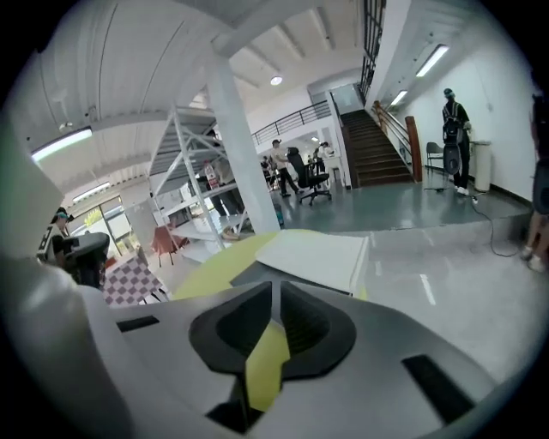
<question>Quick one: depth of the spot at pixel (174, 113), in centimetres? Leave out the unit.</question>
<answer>82.0</answer>
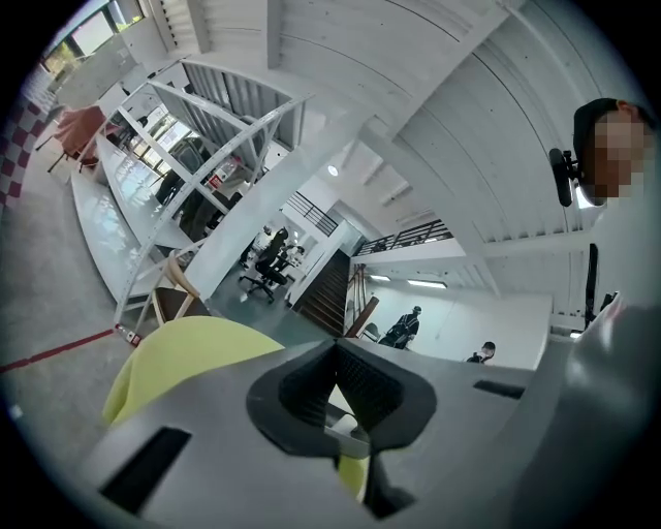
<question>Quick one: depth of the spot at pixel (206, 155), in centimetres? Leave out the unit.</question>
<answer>90.6</answer>
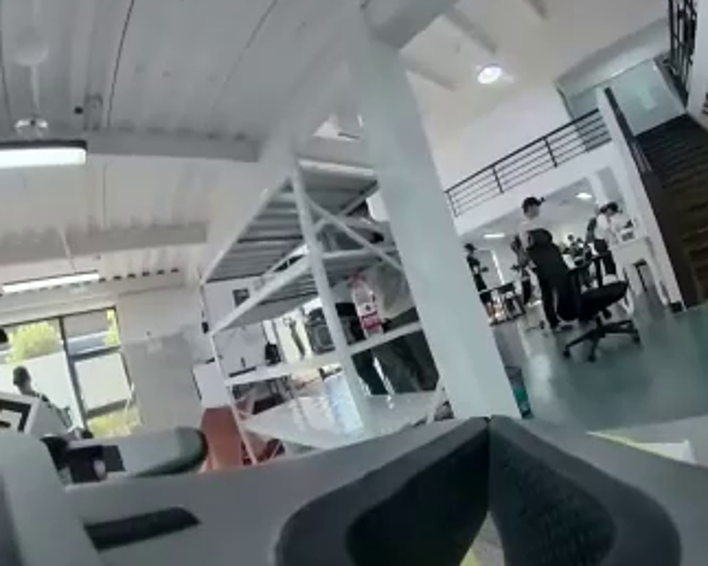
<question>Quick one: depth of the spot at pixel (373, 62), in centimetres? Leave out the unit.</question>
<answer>173.8</answer>
